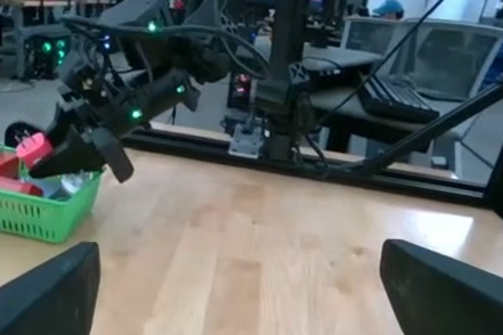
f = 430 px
- jaw tip to the red plug at pixel (33, 148) distance: 0.441 m
- the green basket at pixel (43, 220) lateral side vs the fingertips: Left
- the green basket at pixel (43, 220) along-axis offset from the gripper tips: 0.308 m
